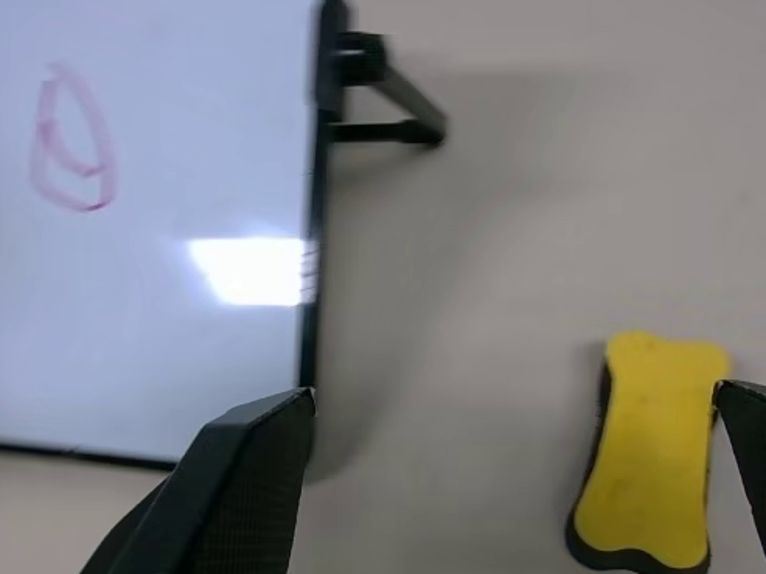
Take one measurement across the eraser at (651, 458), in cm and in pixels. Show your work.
Actual size ≈ 7.1 cm
Endpoints: (633, 571), (671, 339)
Size in the image = √((671 - 633)² + (571 - 339)²) = 235 px
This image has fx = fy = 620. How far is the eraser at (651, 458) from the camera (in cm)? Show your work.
Distance from the camera = focal length · actual size / size in the image = 620 · 7.1 / 235 = 18.7 cm
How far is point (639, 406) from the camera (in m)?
0.185
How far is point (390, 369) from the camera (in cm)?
22.0
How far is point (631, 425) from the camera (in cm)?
18.3
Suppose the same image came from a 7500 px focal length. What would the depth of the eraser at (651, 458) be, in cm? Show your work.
Distance from the camera = focal length · actual size / size in the image = 7500 · 7.1 / 235 = 226.6 cm
